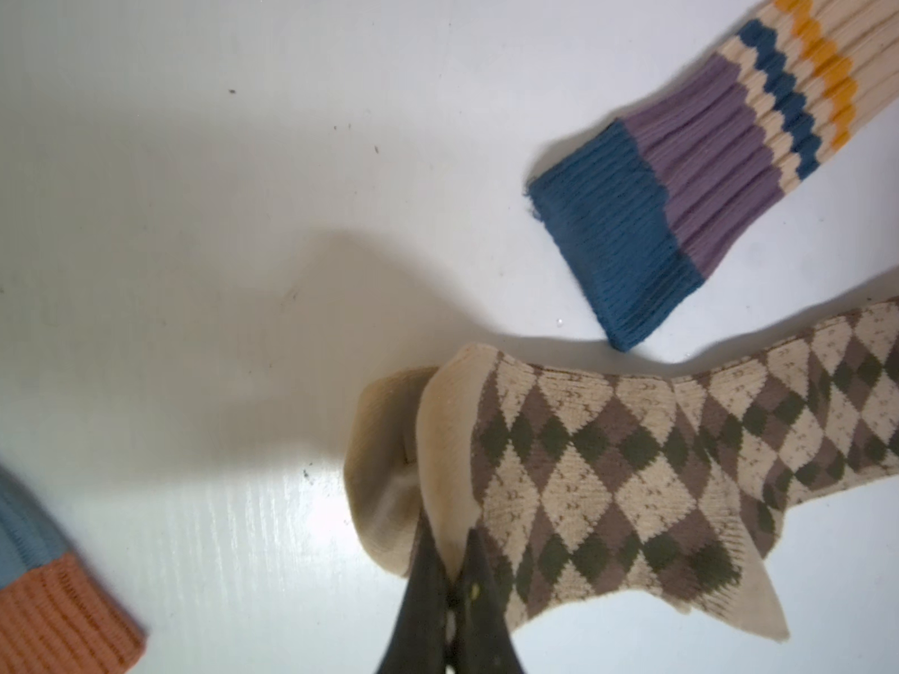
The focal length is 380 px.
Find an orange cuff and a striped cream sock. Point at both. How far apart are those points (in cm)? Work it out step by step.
Orange cuff: at (54, 622), depth ~ 10.9 cm
Striped cream sock: at (702, 174), depth ~ 14.6 cm
Offset in the image plane ~ 25.3 cm
Depth offset = 14.6 - 10.9 = 3.7 cm
Total distance = sqrt(offset in the image plane**2 + depth offset**2) = sqrt(25.3**2 + 3.7**2) = 25.6 cm
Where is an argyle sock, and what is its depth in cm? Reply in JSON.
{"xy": [643, 467], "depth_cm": 15.1}
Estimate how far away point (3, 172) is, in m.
0.100
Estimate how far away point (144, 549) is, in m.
0.119
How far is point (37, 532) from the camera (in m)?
0.107
